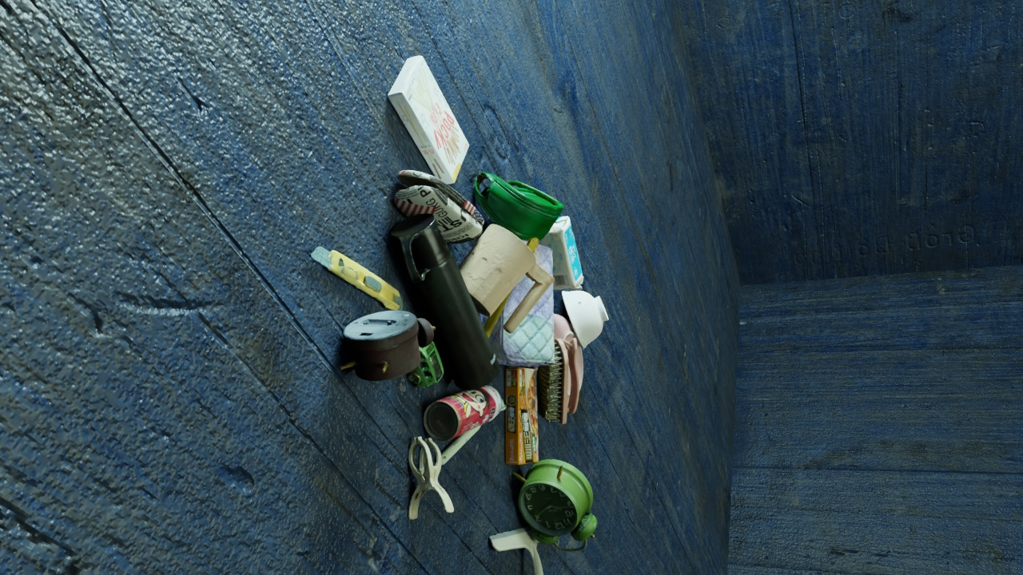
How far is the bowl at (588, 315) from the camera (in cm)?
140.8
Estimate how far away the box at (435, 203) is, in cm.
97.4
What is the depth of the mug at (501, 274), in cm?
103.2
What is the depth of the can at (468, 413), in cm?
99.6
